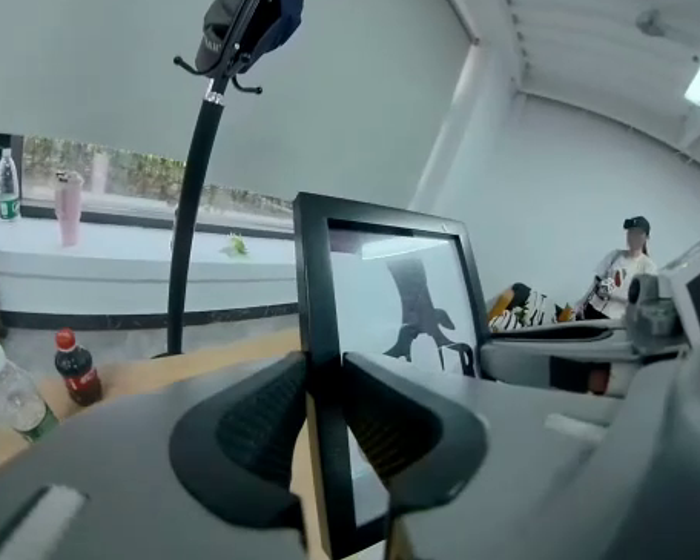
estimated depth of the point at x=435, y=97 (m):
1.38
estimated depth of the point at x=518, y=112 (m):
1.88
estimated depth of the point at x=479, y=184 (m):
2.24
